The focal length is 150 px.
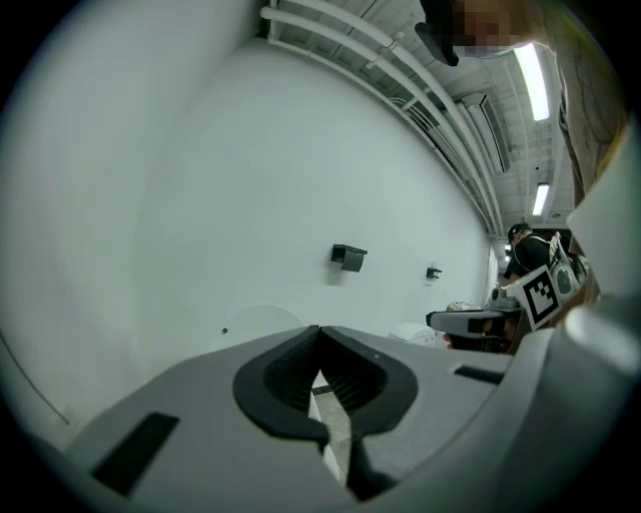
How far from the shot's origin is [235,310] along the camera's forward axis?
683mm

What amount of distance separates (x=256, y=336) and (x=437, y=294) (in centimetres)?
188.9

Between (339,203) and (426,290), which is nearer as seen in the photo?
(339,203)

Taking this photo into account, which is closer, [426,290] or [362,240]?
[362,240]

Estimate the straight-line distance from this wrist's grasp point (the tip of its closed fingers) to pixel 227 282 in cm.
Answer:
72.2

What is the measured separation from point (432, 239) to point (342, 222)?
111.8cm

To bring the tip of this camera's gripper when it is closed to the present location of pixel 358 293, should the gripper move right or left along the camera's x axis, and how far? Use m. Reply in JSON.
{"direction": "right", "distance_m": 0.247}

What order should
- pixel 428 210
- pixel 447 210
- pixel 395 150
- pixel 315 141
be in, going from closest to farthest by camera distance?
1. pixel 315 141
2. pixel 395 150
3. pixel 428 210
4. pixel 447 210

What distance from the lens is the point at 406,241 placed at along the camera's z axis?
3.805 feet

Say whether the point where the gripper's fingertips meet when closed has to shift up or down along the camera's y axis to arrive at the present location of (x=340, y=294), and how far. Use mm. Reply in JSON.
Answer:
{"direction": "down", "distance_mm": 195}

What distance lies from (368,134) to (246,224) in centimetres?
109.9

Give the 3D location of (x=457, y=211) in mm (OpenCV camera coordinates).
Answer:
(1941, -603, 1663)

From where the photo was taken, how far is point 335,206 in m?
0.88

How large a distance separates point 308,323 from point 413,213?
1.22 metres

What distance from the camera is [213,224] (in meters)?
0.62

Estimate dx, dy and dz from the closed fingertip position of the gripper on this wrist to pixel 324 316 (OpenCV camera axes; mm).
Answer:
(16, 325, 775)

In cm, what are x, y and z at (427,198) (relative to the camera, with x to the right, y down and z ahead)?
(108.4, -56.4, 129.3)

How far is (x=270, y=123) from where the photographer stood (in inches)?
26.77

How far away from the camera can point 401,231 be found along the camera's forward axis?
1128 mm

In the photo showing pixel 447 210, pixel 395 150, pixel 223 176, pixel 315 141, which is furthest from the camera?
pixel 447 210

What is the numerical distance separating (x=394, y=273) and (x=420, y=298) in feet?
1.78

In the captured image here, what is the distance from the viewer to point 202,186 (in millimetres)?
579

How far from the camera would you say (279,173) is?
73.1 centimetres

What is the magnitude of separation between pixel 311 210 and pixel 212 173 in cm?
54.8

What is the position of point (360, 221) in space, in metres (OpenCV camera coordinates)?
(0.261, -0.212, 0.954)

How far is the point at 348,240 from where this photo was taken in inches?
36.38

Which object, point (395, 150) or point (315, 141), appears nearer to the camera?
point (315, 141)
